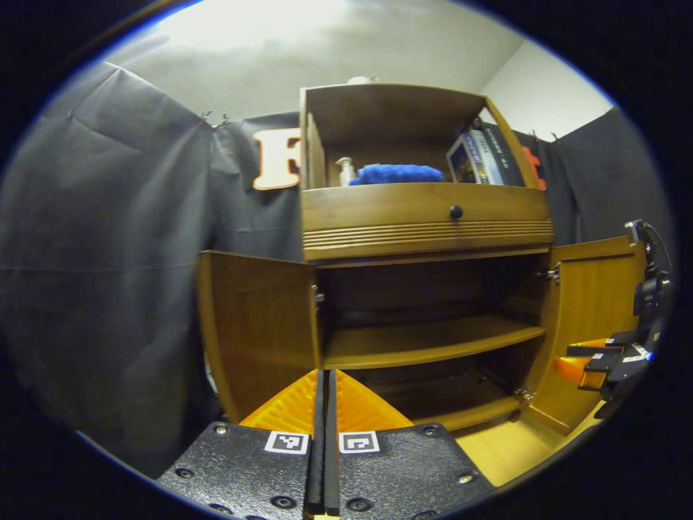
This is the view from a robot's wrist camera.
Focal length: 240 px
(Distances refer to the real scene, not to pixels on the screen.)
How much is the distance from the point at [370, 262] to the point at [426, 208]?
Answer:
Approximately 15.7 cm
I'm trying to tell which is farther from the camera, the point at [388, 304] or the point at [516, 282].
Answer:
The point at [388, 304]
Distance of the point at [516, 282] relative to the point at [463, 172]?
Answer:
Approximately 42.9 cm
what depth is the point at [463, 172] at
Answer:
Approximately 64.9 cm
What's the camera's distance to the point at [370, 262]?
Answer:
Approximately 40.0 cm
Which of the point at [426, 208] and the point at [190, 113] is at the front, depth-wise?
Answer:
The point at [426, 208]
